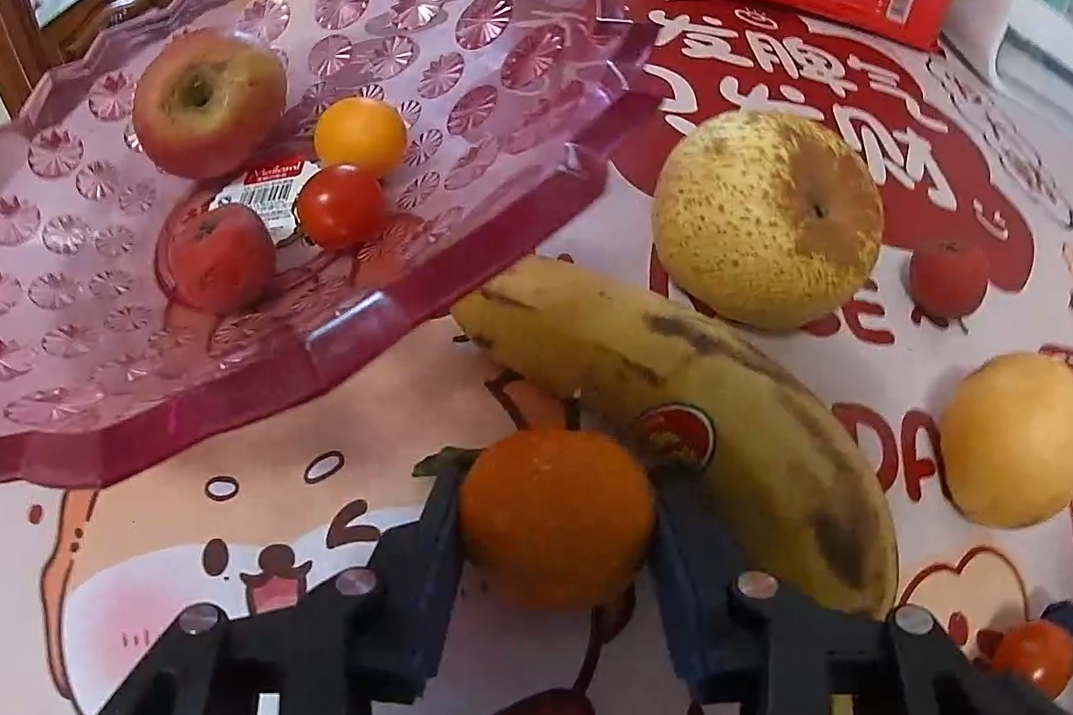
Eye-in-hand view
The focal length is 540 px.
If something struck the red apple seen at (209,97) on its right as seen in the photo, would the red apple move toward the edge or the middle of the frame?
the edge

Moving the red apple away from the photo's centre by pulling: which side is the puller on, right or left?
left

